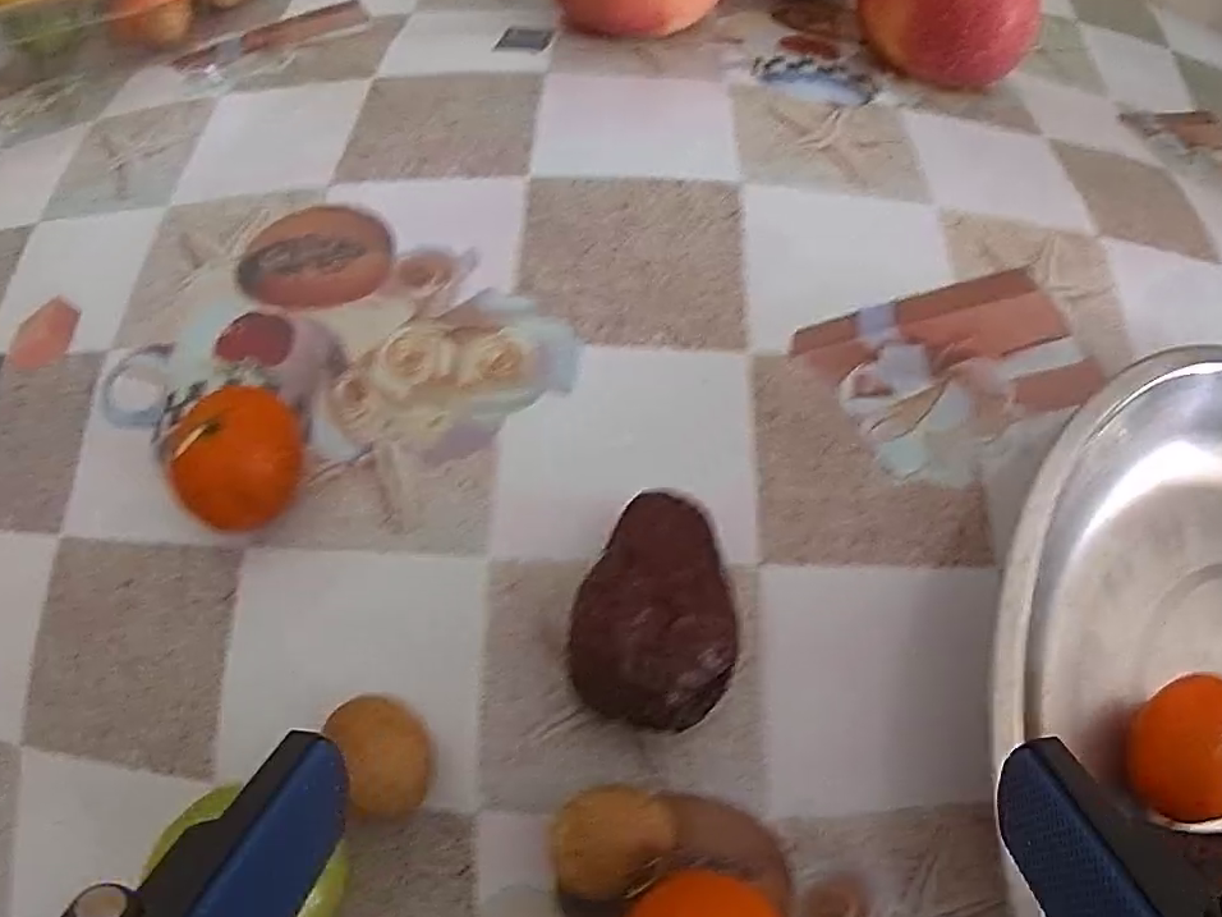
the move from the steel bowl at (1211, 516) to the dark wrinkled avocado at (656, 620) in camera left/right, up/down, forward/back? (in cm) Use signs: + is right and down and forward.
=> -17.6, 1.9, -5.5
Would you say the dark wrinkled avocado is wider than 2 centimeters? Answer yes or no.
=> Yes.
